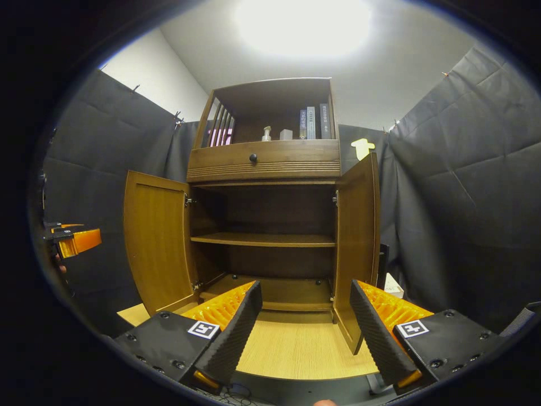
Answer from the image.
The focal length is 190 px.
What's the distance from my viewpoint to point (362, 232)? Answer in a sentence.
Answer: As far as I can tell, point (362, 232) is 12.7 inches from the camera.
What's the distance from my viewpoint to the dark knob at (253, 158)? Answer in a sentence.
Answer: As far as I can tell, the dark knob at (253, 158) is 23.2 inches from the camera.
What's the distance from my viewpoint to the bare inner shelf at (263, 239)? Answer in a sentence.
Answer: As far as I can tell, the bare inner shelf at (263, 239) is 24.8 inches from the camera.
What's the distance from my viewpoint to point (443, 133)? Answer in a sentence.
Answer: As far as I can tell, point (443, 133) is 21.9 inches from the camera.
